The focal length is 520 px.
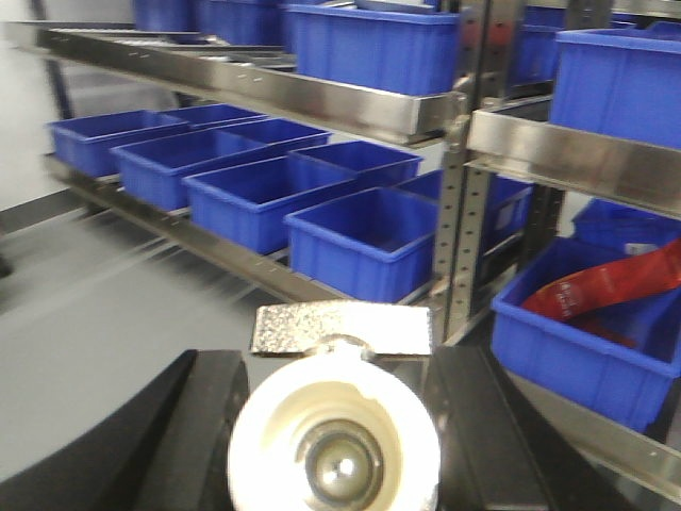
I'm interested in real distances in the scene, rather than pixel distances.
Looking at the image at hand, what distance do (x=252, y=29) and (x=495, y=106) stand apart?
1.074 m

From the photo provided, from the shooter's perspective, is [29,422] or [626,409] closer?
[626,409]

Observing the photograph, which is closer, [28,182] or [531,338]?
[531,338]

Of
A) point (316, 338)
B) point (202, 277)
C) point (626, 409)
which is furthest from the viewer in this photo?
point (202, 277)

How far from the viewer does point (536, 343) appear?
106.3 cm

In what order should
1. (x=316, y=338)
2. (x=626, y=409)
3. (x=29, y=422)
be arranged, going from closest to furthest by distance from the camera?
(x=316, y=338)
(x=626, y=409)
(x=29, y=422)

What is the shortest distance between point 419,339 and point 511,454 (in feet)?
0.185

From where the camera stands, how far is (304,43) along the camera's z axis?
3.891 feet

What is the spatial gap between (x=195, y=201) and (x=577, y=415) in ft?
4.043

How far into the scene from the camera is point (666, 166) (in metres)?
0.777

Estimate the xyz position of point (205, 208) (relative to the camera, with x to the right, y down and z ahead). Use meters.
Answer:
(-0.389, -0.076, 1.672)

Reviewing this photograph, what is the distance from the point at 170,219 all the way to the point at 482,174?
3.966ft

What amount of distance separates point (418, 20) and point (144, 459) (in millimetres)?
1059

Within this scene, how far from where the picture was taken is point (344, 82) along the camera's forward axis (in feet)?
3.729

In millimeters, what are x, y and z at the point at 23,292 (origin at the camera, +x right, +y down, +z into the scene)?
(-1295, 256, 2254)

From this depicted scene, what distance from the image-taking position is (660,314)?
4.198 ft

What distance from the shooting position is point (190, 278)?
2.323 m

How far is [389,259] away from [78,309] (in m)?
1.464

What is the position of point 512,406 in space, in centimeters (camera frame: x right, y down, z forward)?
(3.2, 3.1, 9.3)

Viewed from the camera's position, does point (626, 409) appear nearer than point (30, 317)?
Yes

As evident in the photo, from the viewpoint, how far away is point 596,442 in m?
1.114

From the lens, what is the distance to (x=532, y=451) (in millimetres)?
81

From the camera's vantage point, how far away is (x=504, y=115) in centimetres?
97.4
